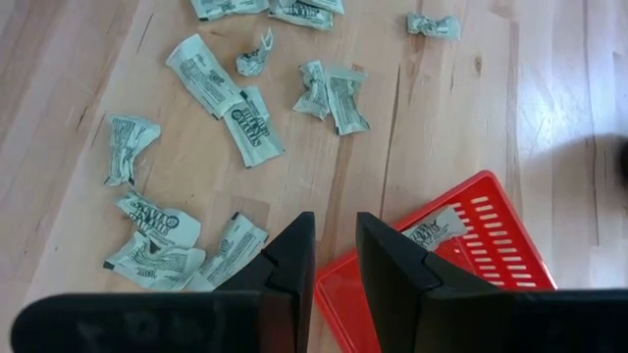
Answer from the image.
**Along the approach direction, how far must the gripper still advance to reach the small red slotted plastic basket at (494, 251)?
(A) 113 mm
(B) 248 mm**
A

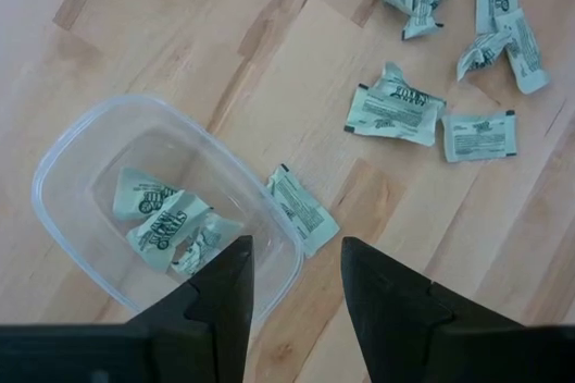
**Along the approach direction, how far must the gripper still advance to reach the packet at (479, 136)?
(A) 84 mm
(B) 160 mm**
B

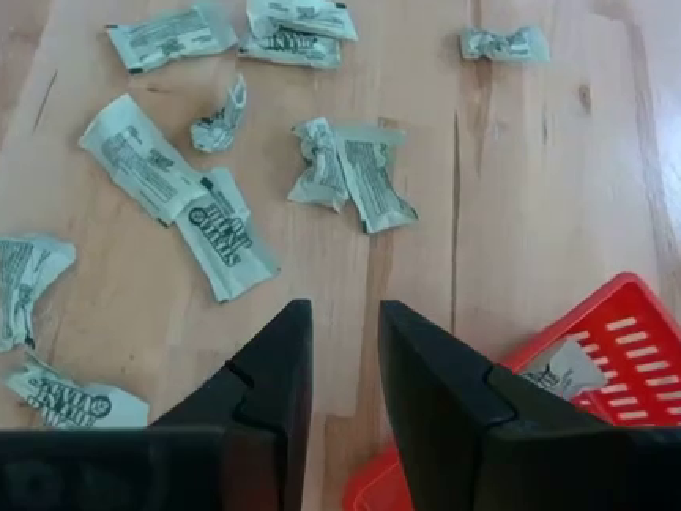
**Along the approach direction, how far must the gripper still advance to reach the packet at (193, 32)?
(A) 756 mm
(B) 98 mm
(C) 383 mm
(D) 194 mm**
D

